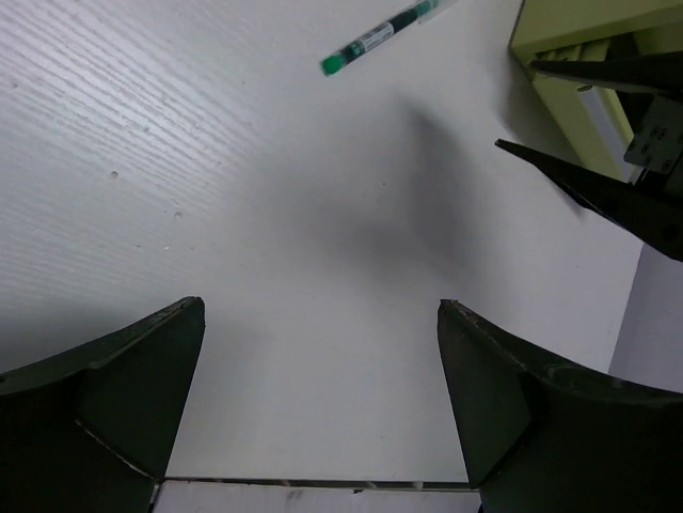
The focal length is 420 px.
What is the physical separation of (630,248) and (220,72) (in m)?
0.72

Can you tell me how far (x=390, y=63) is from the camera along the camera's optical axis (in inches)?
11.25

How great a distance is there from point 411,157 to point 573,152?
0.29 m

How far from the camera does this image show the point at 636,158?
24.5 centimetres

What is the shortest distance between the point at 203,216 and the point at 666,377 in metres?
0.81

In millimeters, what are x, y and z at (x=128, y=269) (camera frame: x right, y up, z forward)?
(-98, -4, 199)

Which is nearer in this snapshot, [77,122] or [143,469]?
[143,469]

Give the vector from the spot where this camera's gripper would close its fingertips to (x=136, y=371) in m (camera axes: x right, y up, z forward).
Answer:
(-0.042, -0.010, -0.049)

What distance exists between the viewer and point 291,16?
0.23 metres

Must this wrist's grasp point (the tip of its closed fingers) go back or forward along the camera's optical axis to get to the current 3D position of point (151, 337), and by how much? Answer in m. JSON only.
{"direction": "back", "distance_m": 0.042}

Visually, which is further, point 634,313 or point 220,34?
point 634,313

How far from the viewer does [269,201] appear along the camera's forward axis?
242 millimetres

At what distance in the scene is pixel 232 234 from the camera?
0.23 meters

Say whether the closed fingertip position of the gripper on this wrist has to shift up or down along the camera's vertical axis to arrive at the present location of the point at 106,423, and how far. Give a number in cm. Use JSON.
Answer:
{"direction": "down", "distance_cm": 1.8}

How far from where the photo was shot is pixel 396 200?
30.9 cm

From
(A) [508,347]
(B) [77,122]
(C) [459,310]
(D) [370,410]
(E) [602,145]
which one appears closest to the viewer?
(A) [508,347]

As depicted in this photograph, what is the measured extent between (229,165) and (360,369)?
0.17 meters

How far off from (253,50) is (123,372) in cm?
18.8

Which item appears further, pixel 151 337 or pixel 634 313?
pixel 634 313

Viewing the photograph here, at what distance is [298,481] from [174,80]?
26.1 cm

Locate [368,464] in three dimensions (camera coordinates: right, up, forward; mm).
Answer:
(28, -164, 335)

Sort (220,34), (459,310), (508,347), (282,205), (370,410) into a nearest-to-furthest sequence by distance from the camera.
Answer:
(508,347) < (459,310) < (220,34) < (282,205) < (370,410)

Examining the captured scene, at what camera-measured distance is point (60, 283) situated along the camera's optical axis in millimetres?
182

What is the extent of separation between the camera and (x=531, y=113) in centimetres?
41.6

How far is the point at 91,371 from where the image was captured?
0.271 ft

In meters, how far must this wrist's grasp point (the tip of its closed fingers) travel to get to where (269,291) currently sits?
0.11

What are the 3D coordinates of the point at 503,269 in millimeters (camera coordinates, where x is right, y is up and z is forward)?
(173, -9, 425)
